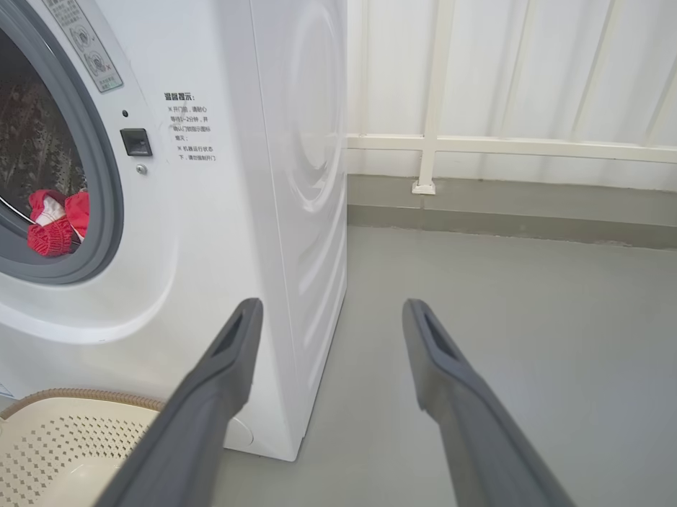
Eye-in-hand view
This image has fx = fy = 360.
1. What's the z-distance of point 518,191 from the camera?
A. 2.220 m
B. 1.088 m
B. 1.088 m
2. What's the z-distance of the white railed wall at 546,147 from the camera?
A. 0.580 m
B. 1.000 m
B. 1.000 m
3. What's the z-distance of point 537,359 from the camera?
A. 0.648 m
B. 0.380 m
A. 0.648 m
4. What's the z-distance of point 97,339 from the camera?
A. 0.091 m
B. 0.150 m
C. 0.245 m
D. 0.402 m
D. 0.402 m
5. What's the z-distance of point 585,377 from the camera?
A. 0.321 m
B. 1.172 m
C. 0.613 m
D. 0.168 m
C. 0.613 m
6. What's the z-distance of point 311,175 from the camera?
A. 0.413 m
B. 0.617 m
A. 0.413 m
